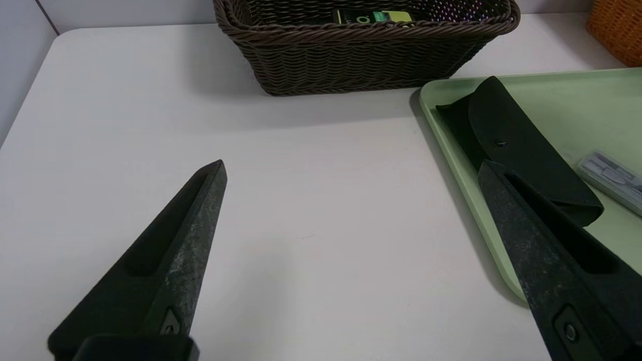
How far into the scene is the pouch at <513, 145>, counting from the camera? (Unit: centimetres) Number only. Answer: 31.1
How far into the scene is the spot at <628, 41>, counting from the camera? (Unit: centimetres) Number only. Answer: 45.1
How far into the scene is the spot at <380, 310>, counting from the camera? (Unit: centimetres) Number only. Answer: 25.4
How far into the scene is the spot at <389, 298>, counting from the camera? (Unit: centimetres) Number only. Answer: 26.0
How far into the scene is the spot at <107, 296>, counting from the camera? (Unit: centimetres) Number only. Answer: 6.8
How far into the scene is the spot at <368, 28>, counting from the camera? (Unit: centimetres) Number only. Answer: 29.8
